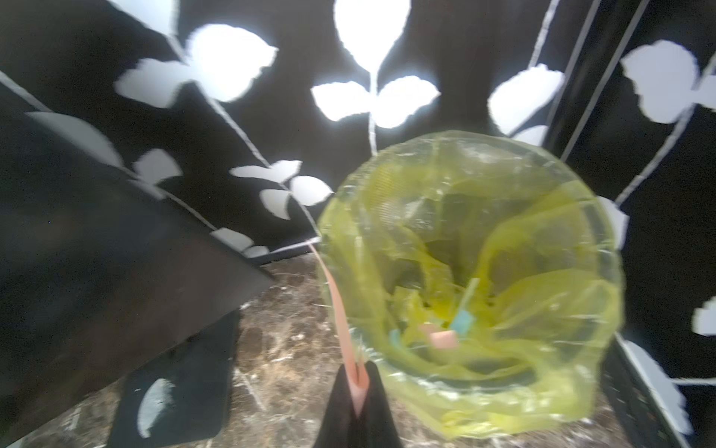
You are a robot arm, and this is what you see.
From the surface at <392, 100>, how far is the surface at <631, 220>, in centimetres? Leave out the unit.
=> 35.7
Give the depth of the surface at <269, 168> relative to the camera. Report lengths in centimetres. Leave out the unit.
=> 43.2
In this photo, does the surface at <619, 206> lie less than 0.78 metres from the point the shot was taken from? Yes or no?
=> yes
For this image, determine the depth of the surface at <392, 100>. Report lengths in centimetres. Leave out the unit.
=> 35.2
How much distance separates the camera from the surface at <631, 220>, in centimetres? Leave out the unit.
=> 33.8
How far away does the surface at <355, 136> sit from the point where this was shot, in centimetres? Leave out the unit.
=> 39.3
